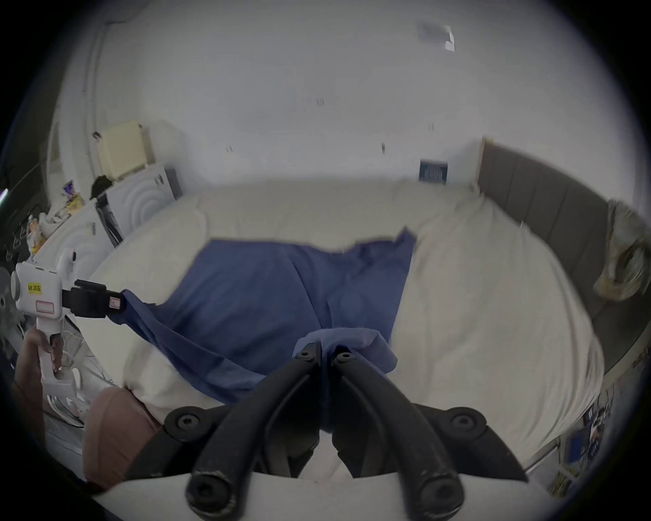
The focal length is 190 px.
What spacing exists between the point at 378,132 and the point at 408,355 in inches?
41.84

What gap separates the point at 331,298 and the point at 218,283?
0.879ft

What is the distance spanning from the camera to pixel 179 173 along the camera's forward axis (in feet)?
3.917

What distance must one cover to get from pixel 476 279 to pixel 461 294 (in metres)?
0.070

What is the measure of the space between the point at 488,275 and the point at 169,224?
1213 mm

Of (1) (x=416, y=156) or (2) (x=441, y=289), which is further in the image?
(1) (x=416, y=156)

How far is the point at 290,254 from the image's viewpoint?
0.467 m

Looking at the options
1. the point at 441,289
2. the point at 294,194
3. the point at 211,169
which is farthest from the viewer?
the point at 211,169

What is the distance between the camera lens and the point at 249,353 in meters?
0.277

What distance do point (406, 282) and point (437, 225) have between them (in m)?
0.269

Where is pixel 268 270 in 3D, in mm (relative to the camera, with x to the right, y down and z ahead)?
(-130, 23, 428)

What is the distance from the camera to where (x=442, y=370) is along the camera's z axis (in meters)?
0.224

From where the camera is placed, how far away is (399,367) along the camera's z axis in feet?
0.800

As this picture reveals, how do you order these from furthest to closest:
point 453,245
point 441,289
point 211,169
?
point 211,169, point 453,245, point 441,289

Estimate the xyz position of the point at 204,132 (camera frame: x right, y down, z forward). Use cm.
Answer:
(-84.1, -89.4, 97.2)

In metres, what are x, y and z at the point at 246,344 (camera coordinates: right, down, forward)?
(-0.133, 0.141, 0.290)

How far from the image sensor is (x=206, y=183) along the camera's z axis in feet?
4.033

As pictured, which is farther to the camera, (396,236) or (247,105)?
(247,105)

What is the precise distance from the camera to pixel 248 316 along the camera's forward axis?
335mm

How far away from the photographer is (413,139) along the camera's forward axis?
859mm

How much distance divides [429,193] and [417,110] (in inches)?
19.78

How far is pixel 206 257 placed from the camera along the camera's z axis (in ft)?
1.586

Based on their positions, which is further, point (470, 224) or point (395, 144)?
point (395, 144)
